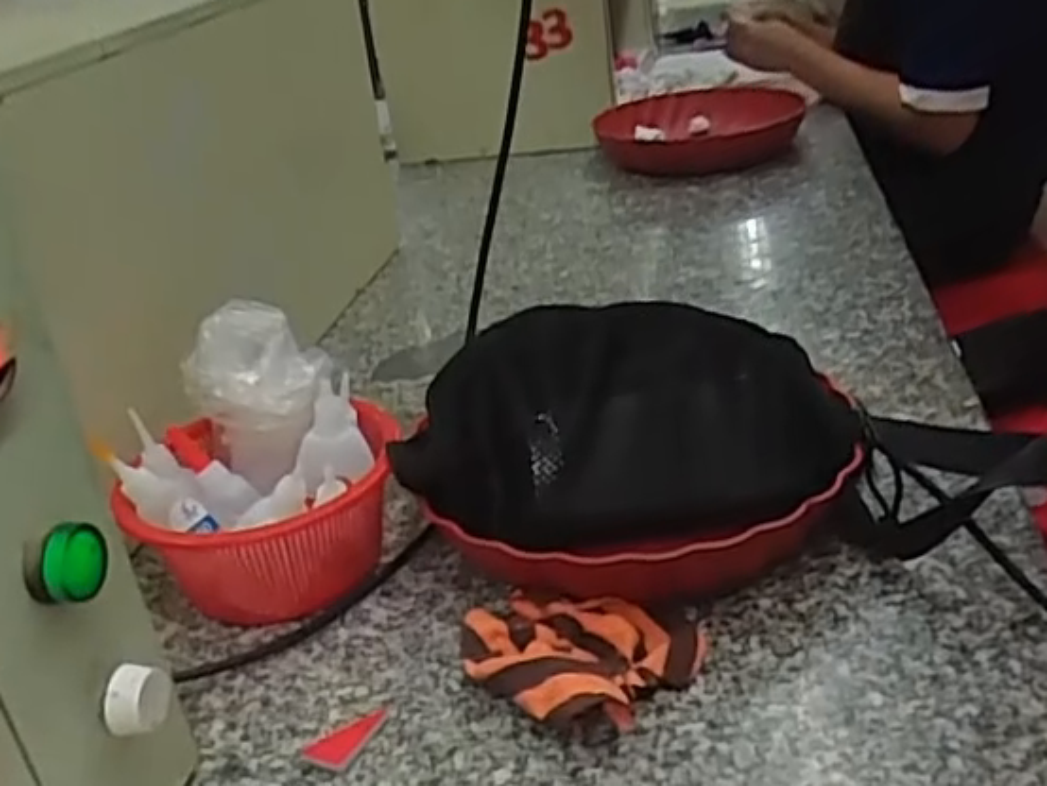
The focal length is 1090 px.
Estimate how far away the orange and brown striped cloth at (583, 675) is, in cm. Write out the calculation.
Edge pixels: (460, 645), (702, 666)
True span ~ 11.1 cm
Span in pixels = sqrt((702 - 460)**2 + (666 - 645)**2) = 243 px
Depth = focal length * true span / span in pixels = 1090 * 11.1 / 243 = 49.8 cm
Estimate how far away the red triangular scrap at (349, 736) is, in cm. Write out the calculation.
Edge pixels: (302, 758), (386, 713)
True span ~ 4.3 cm
Span in pixels = sqrt((386 - 302)**2 + (758 - 713)**2) = 95 px
Depth = focal length * true span / span in pixels = 1090 * 4.3 / 95 = 49.3 cm
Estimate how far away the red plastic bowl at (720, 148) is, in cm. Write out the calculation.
Edge pixels: (594, 136), (806, 112)
True span ~ 24.4 cm
Span in pixels = sqrt((806 - 594)**2 + (136 - 112)**2) = 213 px
Depth = focal length * true span / span in pixels = 1090 * 24.4 / 213 = 124.9 cm
